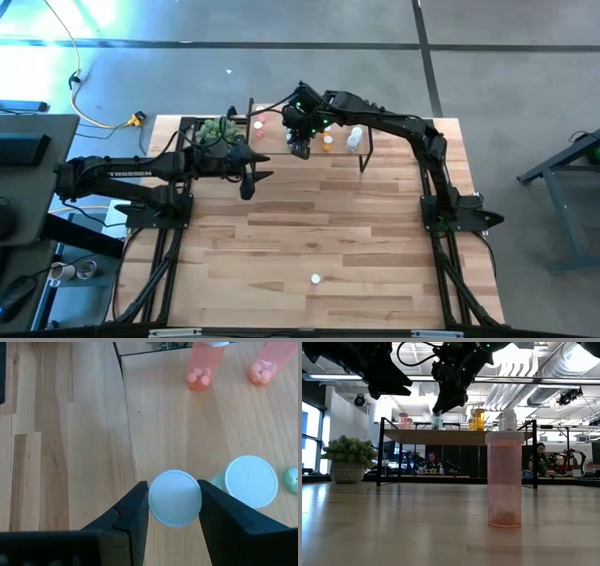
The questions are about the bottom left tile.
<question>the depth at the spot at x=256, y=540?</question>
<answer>approx. 5.2 cm</answer>
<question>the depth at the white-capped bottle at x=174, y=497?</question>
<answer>approx. 9.6 cm</answer>
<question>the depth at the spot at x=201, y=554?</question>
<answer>approx. 14.5 cm</answer>
